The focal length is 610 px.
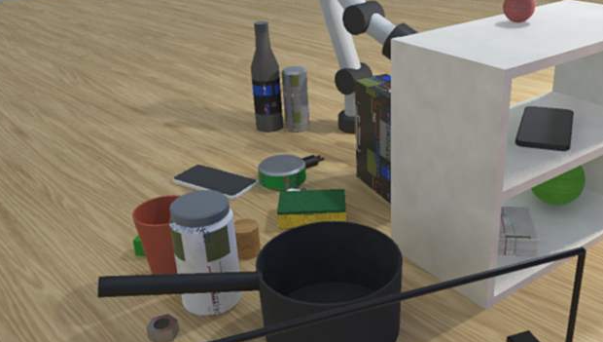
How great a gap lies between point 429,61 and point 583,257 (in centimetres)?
28.4

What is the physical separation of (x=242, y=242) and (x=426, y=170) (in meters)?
0.283

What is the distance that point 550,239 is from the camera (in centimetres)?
86.4

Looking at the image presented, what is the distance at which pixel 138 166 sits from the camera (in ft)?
3.964

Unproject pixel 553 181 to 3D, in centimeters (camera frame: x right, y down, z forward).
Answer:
(38.3, 1.7, 90.8)

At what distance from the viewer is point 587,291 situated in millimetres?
774

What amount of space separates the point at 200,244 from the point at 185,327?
0.376 ft

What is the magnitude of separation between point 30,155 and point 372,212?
0.738 metres

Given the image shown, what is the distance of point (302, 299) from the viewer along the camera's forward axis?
0.795m

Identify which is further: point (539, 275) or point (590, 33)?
point (539, 275)

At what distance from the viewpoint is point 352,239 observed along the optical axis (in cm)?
78.9

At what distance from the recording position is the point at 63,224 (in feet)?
3.345

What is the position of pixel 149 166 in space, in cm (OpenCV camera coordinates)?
(-29.4, -1.0, 120.5)

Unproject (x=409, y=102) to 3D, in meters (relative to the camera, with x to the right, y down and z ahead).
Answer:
(0.138, -0.086, 0.767)

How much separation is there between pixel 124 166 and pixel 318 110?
46.1 cm

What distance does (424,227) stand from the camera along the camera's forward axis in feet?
2.674

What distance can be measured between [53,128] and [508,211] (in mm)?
1033

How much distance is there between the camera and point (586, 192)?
979mm

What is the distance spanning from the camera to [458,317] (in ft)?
2.456
